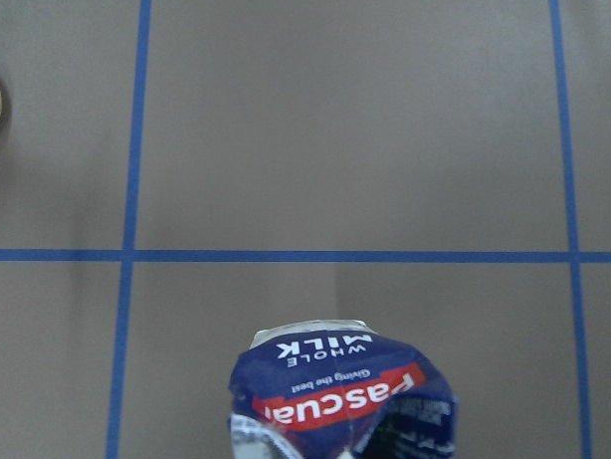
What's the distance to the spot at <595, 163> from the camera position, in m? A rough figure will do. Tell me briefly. Along the camera's viewing axis, the spot at <595, 163> is 0.46 m out.
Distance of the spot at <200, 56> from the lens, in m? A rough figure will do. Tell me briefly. Measured from the camera, the spot at <200, 56> is 0.44 m away.
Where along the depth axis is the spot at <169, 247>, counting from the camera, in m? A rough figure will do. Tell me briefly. Relative to the camera, the spot at <169, 247> sits at a depth of 0.41 m.
